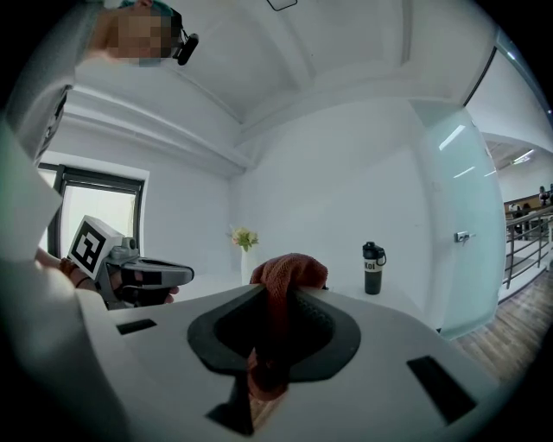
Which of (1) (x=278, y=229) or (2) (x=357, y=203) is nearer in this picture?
(2) (x=357, y=203)

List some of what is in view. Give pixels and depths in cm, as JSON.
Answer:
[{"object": "rust-red cloth", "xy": [289, 268], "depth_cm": 10.0}]

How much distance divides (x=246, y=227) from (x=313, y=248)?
33.25 inches

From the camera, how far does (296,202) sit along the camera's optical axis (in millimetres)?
1300

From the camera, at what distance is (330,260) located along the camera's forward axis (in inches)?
43.24

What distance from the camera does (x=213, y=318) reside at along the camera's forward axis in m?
0.052

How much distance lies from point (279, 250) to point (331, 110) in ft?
5.560

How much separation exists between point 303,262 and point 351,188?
3.881 ft

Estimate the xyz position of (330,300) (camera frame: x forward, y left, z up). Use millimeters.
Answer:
(70, -33, -50)

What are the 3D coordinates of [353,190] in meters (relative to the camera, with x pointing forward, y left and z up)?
(1.040, -0.679, 0.260)

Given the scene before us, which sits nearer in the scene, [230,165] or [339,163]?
[339,163]

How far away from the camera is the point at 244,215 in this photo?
1622 millimetres

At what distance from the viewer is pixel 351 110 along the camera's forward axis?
41.49 inches

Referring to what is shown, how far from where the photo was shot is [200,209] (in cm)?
138.8

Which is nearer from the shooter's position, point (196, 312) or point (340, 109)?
point (196, 312)

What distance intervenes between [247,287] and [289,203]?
1279 millimetres

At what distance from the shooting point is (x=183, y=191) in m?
1.227

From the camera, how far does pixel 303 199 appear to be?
49.84 inches
